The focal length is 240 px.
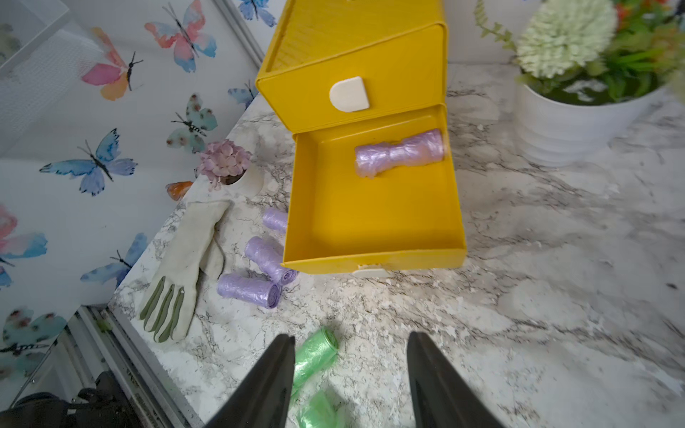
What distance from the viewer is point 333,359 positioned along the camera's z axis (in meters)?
0.32

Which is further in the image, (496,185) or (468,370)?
(496,185)

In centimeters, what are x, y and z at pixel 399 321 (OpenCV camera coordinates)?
(7.2, 13.3, 31.4)

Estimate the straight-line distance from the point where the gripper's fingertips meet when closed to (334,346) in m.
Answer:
0.24

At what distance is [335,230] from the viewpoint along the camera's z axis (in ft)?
1.01

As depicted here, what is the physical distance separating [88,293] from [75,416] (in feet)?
0.93

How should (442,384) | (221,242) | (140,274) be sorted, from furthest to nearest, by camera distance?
(140,274) → (221,242) → (442,384)

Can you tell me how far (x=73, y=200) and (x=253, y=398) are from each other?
695 millimetres

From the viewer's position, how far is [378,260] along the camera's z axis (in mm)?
234

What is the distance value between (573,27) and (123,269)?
2.916ft

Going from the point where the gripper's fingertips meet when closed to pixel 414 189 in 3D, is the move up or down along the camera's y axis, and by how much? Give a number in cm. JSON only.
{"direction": "up", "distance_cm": 7.7}

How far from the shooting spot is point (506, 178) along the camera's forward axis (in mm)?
346

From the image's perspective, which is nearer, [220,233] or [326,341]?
[326,341]

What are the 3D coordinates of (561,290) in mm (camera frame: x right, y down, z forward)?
(245, 83, 270)

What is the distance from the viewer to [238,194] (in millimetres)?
529

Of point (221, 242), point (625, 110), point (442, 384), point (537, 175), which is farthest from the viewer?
point (221, 242)

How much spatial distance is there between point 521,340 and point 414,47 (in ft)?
0.99

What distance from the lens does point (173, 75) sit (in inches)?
22.78

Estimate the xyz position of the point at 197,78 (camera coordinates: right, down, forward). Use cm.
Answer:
(-37.9, -32.3, 61.8)

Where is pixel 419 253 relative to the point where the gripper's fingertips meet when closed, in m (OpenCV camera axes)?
(0.066, -0.018, 0.115)

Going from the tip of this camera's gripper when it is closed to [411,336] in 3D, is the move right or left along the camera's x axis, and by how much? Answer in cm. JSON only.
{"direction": "right", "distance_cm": 2.4}

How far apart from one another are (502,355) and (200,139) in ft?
2.54

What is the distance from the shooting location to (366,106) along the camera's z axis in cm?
24.9

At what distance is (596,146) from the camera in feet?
0.91

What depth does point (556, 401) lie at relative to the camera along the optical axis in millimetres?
235

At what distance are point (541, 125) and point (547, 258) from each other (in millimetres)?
147

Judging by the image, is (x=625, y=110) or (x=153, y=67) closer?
(x=625, y=110)
